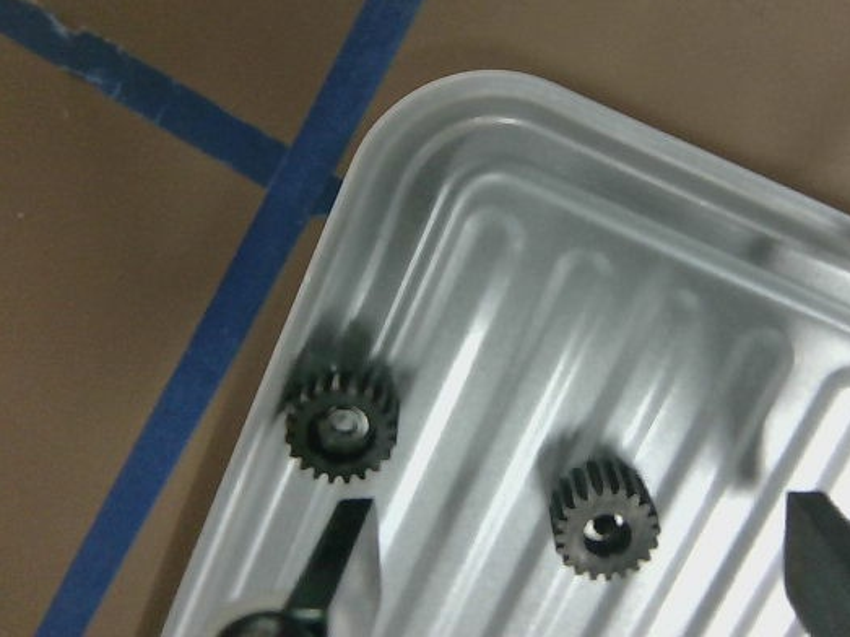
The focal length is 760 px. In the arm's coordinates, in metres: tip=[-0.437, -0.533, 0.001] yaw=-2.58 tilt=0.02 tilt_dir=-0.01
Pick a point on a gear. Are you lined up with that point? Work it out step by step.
Gear: pixel (603, 511)
Spot straight below the gripper: (577, 519)
Offset right in the picture ≈ 0.005 m
Offset up in the picture ≈ 0.008 m
Picture right, in the arm's axes = (cos(yaw), sin(yaw)) = (cos(-2.58), sin(-2.58)) = (-0.846, -0.533)
Picture up, in the arm's axes = (-sin(yaw), cos(yaw)) = (0.533, -0.846)
Move = offset right * picture right + offset up * picture up = 0.005 * (-0.846, -0.533) + 0.008 * (0.533, -0.846) = (0.000, -0.009) m
Goal = tip + move = (-0.437, -0.533) + (0.000, -0.009) = (-0.437, -0.542) m
Length of the move = sqrt(0.000^2 + (-0.009)^2) = 0.009 m
Lined up (within 0.02 m)? 0.009 < 0.02, so yes
